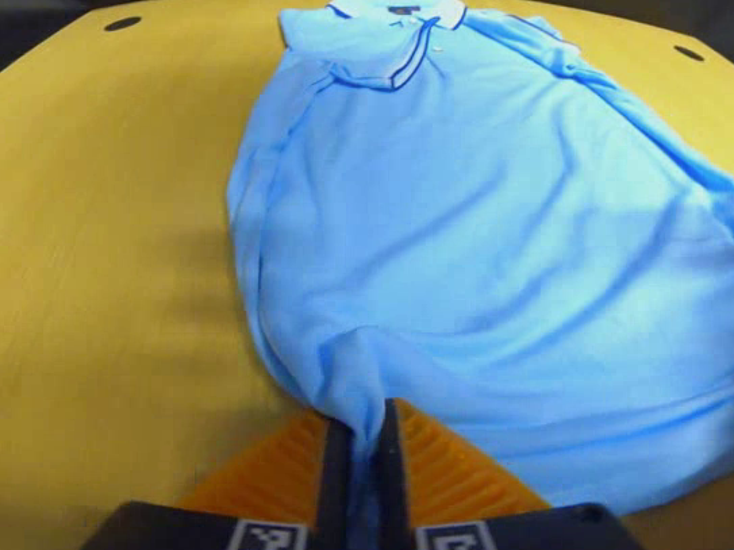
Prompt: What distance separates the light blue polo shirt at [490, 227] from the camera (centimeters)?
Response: about 20.6cm

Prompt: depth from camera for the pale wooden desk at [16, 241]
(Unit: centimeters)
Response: about 19.2cm

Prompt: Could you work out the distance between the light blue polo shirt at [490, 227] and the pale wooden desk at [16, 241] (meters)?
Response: about 0.262m

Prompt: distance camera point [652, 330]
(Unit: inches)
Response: about 6.6in

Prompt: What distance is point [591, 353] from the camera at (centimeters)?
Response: about 16.3cm

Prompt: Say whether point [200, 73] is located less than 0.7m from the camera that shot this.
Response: yep

